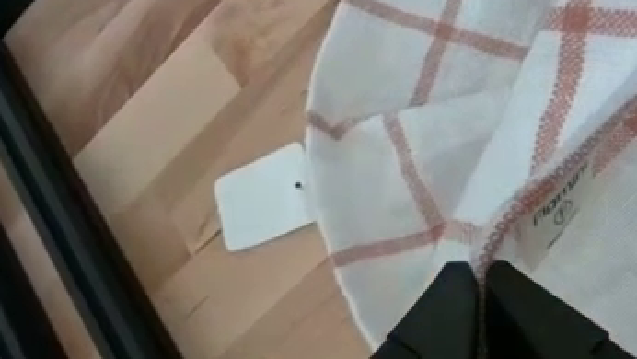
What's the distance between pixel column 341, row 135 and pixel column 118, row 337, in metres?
0.137 m
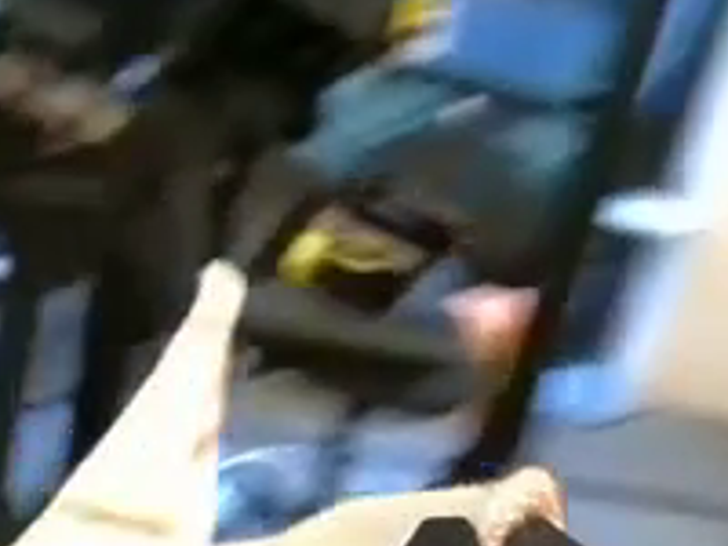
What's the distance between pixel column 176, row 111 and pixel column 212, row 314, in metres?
0.071 m
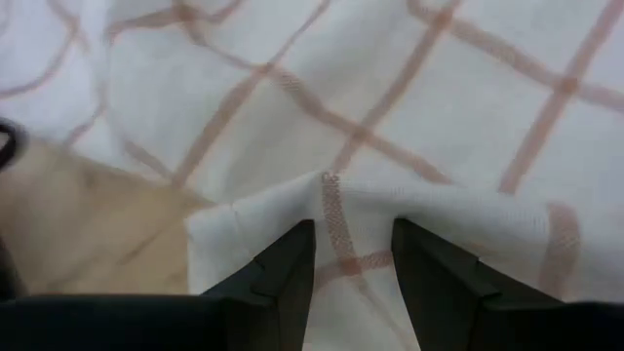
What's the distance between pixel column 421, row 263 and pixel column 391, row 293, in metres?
0.039 m
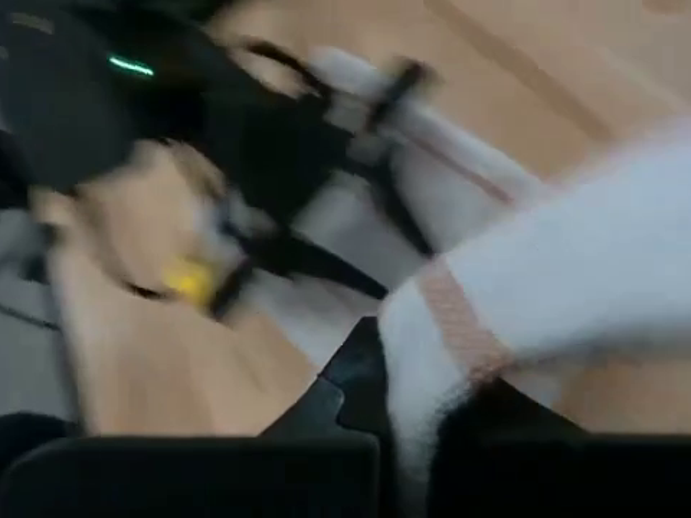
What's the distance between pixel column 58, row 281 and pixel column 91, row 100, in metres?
0.331 m
